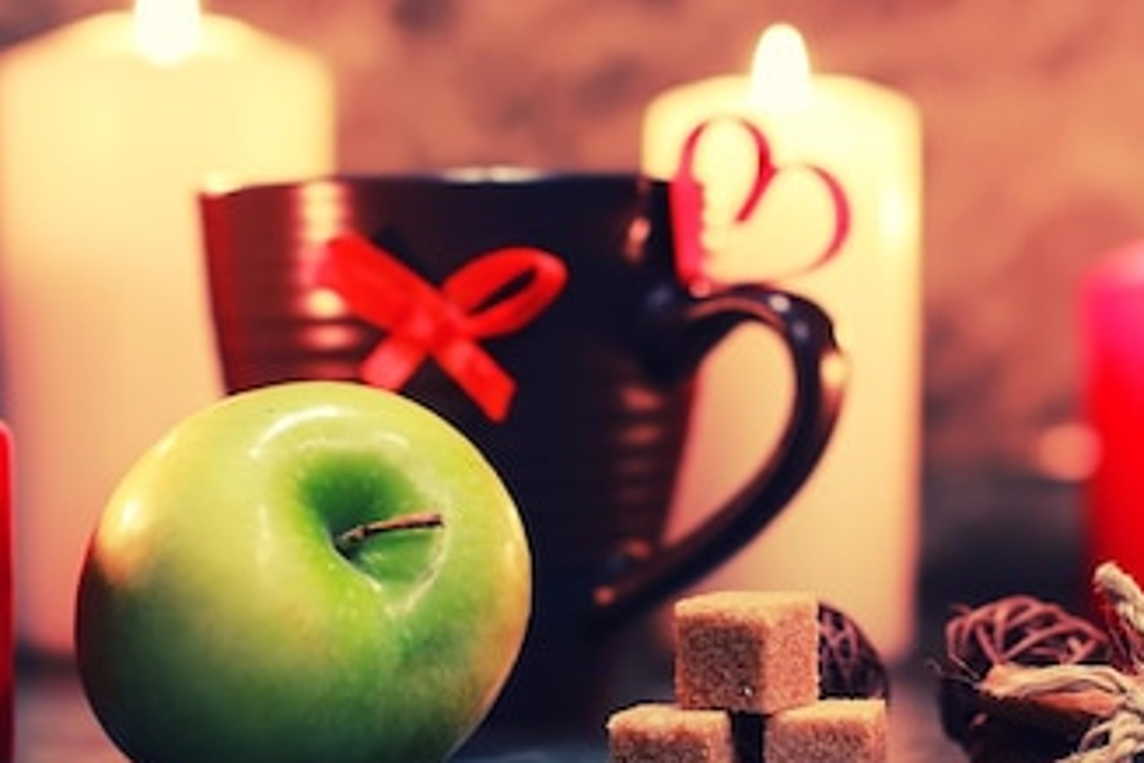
Give the depth of the white candle at (117, 243) relative to the camera.
[A] 0.927 m
[B] 0.314 m
[C] 0.539 m
A
Estimate the true distance between the dark ceramic mug at (523, 365) and the white candle at (117, 243).
[A] 0.050 m
[B] 0.080 m
[C] 0.129 m
[D] 0.031 m
C
What's the camera depth reading for the green apple?
[A] 2.732 m
[B] 1.768 m
[C] 1.144 m
[D] 0.740 m
D
How much extra depth does the surface at (1051, 295) have over the dark ceramic mug at (523, 365)?
[A] 0.693 m
[B] 1.263 m
[C] 0.208 m
[D] 0.380 m
C
